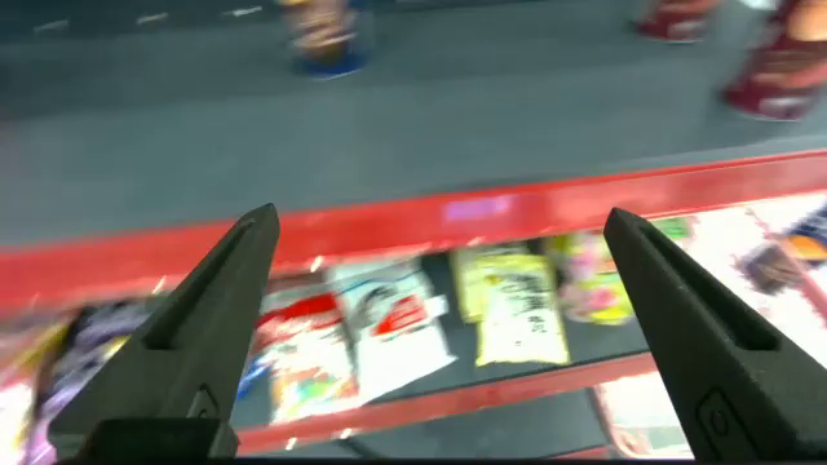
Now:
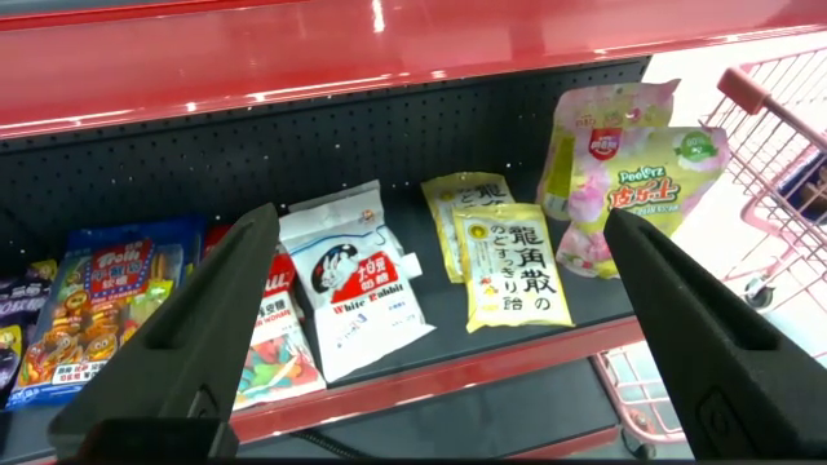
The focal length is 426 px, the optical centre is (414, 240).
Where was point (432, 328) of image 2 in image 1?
[455, 359]
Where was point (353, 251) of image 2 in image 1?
[390, 292]
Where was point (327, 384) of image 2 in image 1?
[366, 401]
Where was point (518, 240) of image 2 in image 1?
[525, 289]
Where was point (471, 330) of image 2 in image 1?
[483, 363]
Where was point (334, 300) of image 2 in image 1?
[373, 333]
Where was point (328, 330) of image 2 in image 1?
[368, 358]
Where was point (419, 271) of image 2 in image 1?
[446, 311]
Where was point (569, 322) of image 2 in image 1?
[568, 359]
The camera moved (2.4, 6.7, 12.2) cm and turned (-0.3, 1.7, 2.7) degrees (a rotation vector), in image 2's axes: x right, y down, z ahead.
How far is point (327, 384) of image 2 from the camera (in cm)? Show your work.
In image 1: (366, 401)
Lens distortion: small
Corrected for the turn = (366, 401) rotated by (0.3, -1.7, -2.7) degrees = (361, 401)
Shift in x = 361 - 327 = 34 px
Pixels from centre = 361 - 414 = -53 px
Depth = (focal length * move right - pixels from centre * move ahead) / shift = (426 * 2.4 - (-53) * 12.2) / 34 = (1022.4 - (-646.6)) / 34 = 1669 / 34 = 49.1 cm
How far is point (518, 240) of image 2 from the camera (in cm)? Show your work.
In image 1: (525, 289)
Lens distortion: small
Corrected for the turn = (525, 289) rotated by (0.3, -1.7, -2.7) degrees = (514, 281)
Shift in y = 281 - 240 = 41 px
Pixels from centre = 281 - 240 = 41 px
Depth = (focal length * move down - pixels from centre * move ahead) / shift = (426 * 6.7 - 41 * 12.2) / 41 = (2854.2 - 500.2) / 41 = 2354 / 41 = 57.4 cm
